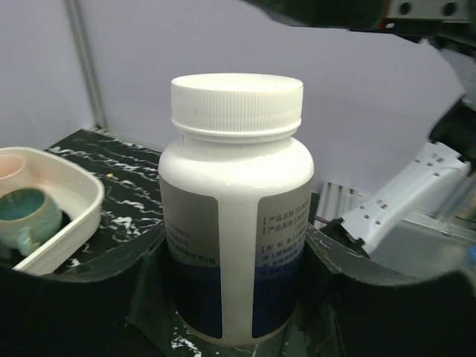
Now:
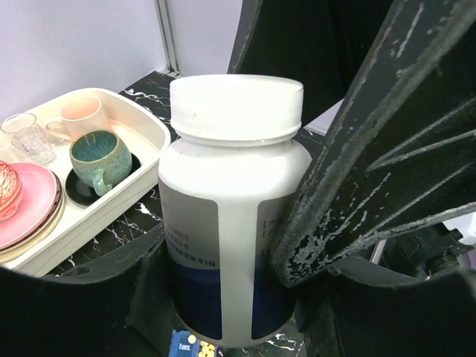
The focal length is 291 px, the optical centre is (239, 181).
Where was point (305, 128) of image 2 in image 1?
hidden
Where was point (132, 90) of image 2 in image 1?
[58, 147]
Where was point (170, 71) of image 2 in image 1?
[98, 128]
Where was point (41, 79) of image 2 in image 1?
out of view
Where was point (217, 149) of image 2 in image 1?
moved
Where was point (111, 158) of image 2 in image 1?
[38, 215]
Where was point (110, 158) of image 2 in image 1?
[38, 214]
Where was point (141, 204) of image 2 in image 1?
[74, 259]
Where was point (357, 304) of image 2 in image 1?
on the gripper
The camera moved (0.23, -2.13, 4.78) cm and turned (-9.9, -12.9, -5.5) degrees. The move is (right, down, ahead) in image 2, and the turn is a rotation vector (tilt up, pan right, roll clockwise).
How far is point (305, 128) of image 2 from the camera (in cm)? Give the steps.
Match in image 1: hidden, so can't triangulate
Depth: about 70.4 cm
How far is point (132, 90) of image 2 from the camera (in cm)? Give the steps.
Match in image 1: (58, 147)
Lens distortion: small
With the camera's turn undone = (58, 147) rotated by (9.9, 12.9, 5.5) degrees = (140, 87)
Disparity in x = 140 - 132 = 8 px, too small to triangulate
Depth: about 80.9 cm
